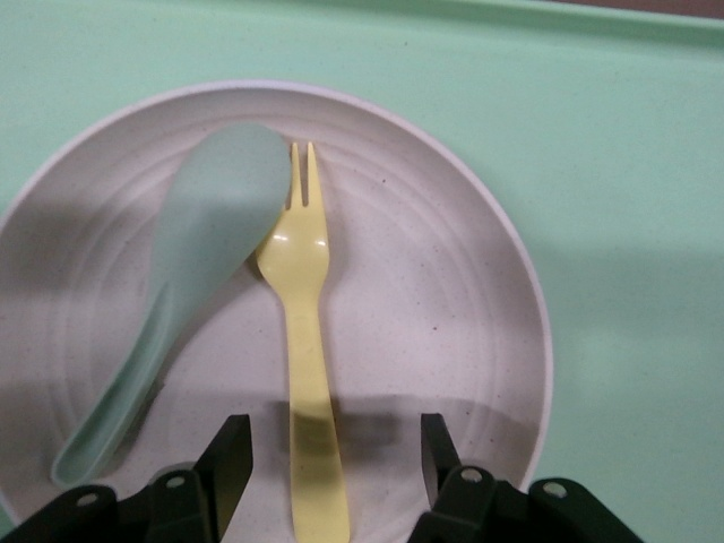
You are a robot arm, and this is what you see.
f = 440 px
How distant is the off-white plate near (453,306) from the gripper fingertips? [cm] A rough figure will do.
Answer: 7 cm
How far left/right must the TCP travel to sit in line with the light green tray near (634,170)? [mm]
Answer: right: 114 mm
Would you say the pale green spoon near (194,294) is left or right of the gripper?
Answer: left
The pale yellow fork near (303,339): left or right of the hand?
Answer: left
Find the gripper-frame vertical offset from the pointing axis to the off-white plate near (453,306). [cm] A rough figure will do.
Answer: up: 5 cm
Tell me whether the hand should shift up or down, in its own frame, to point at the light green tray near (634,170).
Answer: up
